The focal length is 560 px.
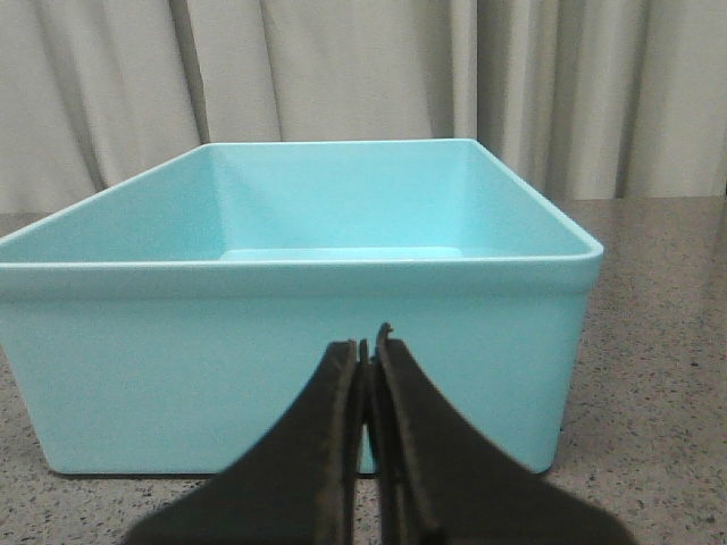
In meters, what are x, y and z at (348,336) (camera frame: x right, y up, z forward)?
(-0.006, -0.034, 0.209)

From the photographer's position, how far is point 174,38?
620 millimetres

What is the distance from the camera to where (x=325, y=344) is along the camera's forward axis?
0.691 ft

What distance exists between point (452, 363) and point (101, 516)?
15.1 cm

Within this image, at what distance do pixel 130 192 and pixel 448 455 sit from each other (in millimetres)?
314

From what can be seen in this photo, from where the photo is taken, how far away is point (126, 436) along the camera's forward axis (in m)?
0.230

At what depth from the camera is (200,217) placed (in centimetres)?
45.8

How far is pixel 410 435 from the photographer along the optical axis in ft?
0.247

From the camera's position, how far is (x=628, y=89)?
2.205 feet

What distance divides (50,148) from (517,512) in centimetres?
73.7

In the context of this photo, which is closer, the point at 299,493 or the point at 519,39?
the point at 299,493

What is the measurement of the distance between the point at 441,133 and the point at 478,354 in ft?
1.675

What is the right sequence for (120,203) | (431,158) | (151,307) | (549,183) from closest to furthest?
(151,307)
(120,203)
(431,158)
(549,183)

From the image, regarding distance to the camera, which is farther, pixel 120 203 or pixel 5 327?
pixel 120 203

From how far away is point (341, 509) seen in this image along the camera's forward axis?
0.064 m

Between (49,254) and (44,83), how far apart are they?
1.578 ft

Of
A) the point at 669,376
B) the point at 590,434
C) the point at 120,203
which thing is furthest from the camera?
the point at 120,203

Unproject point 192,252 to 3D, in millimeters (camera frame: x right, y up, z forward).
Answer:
(-133, -4, 432)

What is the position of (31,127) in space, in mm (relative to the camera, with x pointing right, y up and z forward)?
(-390, 140, 657)

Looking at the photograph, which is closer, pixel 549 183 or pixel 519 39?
pixel 519 39

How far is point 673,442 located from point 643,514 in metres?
0.051

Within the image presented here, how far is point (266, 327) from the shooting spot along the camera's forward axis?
0.208m

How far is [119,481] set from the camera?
9.43 inches
